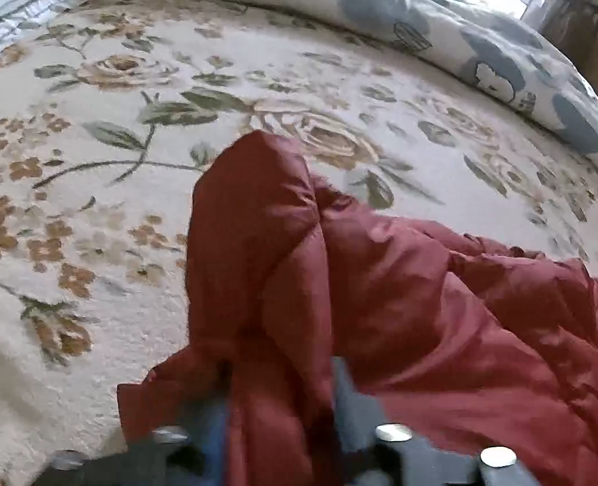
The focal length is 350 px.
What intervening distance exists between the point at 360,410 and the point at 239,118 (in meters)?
0.39

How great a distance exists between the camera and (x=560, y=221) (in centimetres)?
47.8

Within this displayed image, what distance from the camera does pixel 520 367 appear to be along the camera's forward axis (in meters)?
0.14

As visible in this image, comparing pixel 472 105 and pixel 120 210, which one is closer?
pixel 120 210

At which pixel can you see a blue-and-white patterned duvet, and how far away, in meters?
(389,3), 0.740 meters

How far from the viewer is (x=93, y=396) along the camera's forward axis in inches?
6.98

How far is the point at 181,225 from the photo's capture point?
28.8 cm

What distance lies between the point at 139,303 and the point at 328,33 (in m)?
0.77

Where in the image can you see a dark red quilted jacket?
[418, 321]

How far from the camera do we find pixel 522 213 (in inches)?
18.42

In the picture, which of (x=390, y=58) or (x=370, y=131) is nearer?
(x=370, y=131)

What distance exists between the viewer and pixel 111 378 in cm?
18.9

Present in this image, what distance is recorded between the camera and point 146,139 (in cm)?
34.3

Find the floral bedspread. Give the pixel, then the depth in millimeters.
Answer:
(47, 207), 254 millimeters

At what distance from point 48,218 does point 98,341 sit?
0.416ft

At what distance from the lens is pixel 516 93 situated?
843 millimetres

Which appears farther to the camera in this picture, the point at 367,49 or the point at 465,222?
the point at 367,49

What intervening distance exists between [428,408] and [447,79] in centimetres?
90.5

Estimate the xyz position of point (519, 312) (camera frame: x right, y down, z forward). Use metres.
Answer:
(0.119, 0.034, 0.162)

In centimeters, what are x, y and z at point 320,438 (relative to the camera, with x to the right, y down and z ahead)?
(0.7, 6.0, 9.9)
